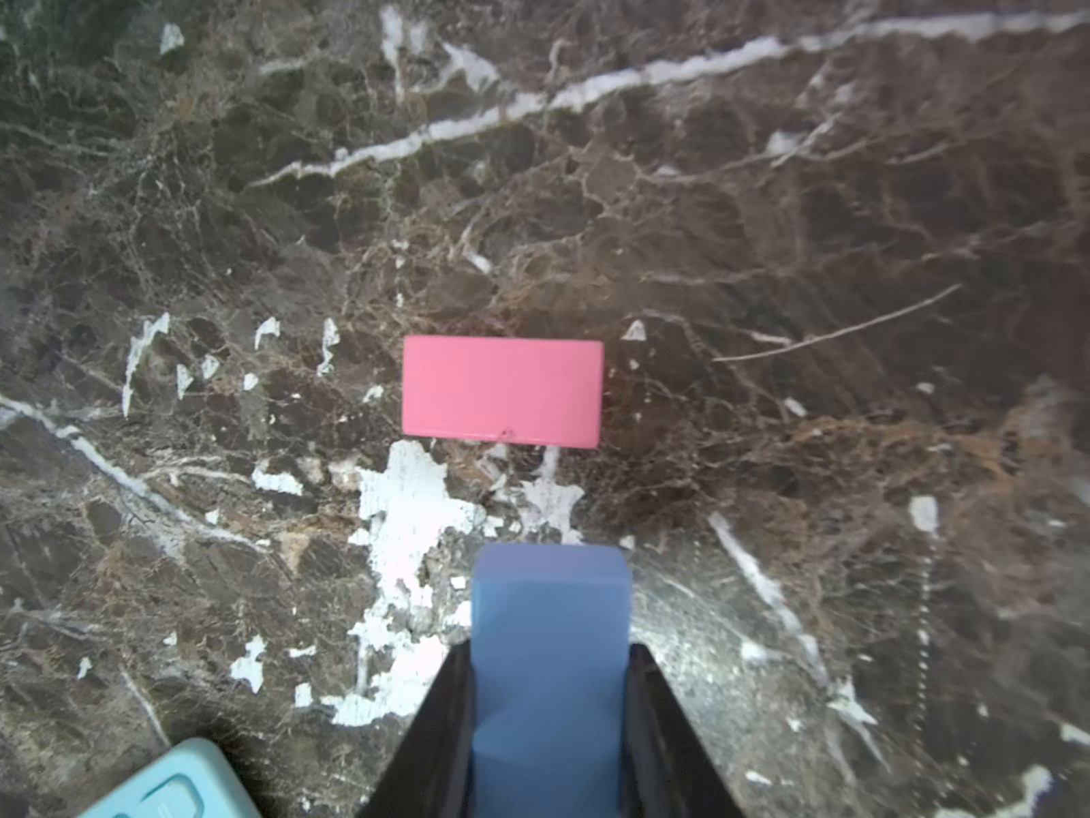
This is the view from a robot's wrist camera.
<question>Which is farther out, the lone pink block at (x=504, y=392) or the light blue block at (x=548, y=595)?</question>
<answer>The lone pink block.</answer>
